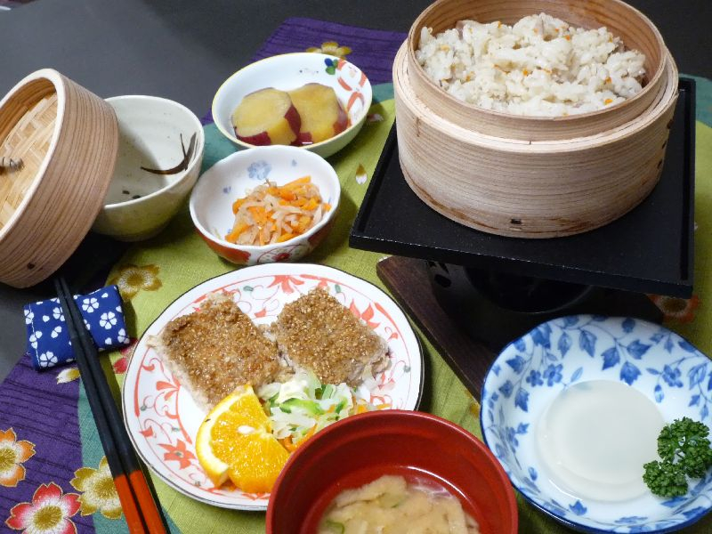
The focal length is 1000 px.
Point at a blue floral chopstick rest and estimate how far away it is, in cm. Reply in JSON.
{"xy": [58, 333], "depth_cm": 68.2}
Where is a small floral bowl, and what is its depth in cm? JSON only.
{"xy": [295, 78], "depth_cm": 87.7}
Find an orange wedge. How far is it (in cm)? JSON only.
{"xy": [240, 444], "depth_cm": 59.5}
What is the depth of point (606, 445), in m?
0.582
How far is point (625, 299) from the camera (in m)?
0.658
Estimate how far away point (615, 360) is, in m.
0.616
